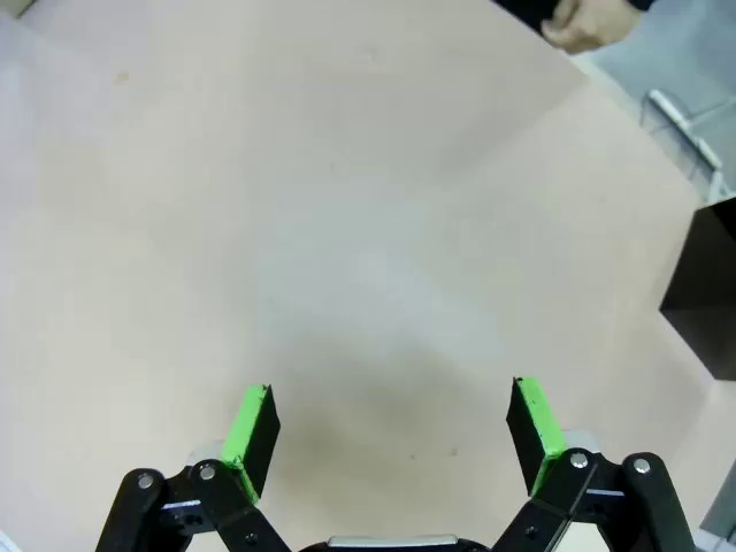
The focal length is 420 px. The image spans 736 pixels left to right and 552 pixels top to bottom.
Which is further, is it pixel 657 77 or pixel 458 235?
pixel 657 77

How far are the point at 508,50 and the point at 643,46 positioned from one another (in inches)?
68.72

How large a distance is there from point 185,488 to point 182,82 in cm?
26.3

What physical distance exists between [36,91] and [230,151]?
19.5 cm

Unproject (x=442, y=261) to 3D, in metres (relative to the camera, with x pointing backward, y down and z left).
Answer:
(-0.257, -0.014, -0.046)

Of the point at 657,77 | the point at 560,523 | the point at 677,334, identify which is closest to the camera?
the point at 560,523

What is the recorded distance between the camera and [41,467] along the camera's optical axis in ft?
0.692

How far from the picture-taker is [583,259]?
270 millimetres

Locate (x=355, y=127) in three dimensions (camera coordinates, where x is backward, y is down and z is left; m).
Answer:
(-0.259, -0.102, 0.008)

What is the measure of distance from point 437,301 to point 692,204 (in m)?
0.266

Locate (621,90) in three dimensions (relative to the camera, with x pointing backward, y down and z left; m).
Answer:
(-1.317, -0.770, -1.002)

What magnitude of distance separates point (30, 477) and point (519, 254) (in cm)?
38.7

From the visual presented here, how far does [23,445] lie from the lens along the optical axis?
8.28 inches

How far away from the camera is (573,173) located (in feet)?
0.905

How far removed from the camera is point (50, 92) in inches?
9.25

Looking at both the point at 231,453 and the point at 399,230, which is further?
the point at 399,230

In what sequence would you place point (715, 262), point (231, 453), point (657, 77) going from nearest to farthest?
1. point (231, 453)
2. point (715, 262)
3. point (657, 77)

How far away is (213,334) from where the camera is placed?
9.31 inches

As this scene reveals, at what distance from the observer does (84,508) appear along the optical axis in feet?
0.697

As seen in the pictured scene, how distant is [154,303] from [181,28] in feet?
0.676

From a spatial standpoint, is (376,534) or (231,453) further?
(376,534)

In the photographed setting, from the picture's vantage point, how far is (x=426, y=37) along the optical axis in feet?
0.894

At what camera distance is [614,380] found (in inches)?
10.43
